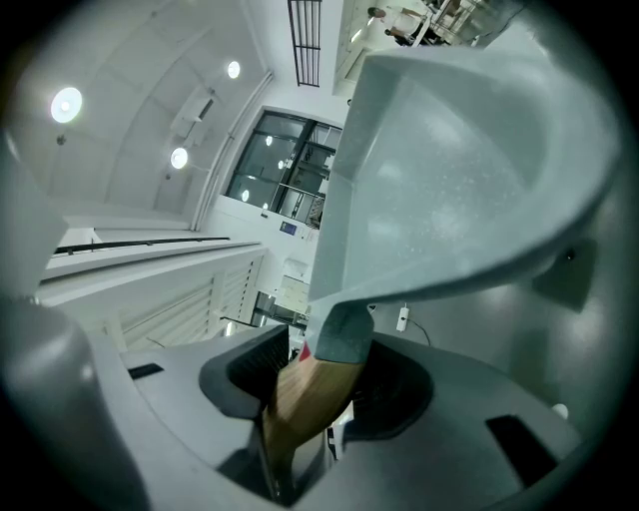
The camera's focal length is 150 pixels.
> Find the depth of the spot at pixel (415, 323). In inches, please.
Around 47.2in.
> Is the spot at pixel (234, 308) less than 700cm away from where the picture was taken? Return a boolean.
True
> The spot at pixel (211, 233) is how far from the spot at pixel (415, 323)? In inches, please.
Around 209.5in.
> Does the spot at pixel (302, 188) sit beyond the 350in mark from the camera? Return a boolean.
False
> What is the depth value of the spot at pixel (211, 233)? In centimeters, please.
Around 411.7cm.
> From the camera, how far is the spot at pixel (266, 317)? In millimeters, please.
Around 4588mm.
